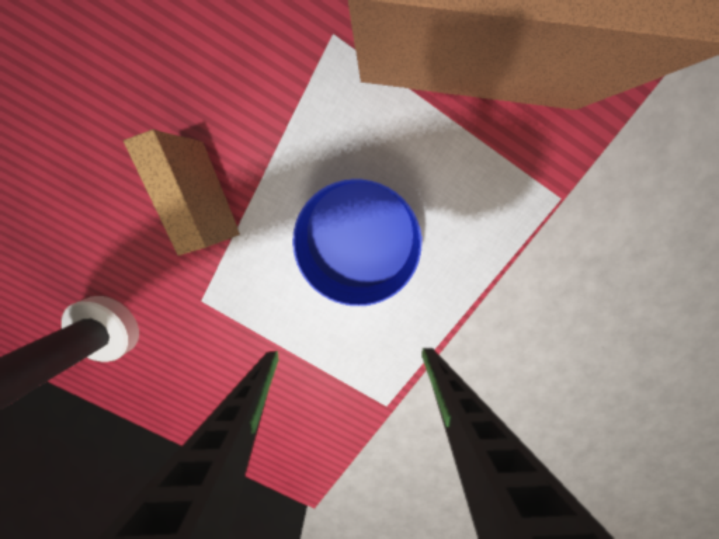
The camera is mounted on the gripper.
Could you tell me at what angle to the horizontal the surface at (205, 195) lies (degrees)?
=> 90
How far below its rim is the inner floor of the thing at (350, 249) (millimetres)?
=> 53
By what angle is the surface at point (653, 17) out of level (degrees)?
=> 0
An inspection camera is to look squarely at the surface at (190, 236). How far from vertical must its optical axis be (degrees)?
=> 1
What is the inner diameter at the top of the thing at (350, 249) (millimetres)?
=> 126
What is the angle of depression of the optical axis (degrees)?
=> 73
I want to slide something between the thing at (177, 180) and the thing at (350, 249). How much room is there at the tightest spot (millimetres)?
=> 80
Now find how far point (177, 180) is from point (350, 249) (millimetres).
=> 184
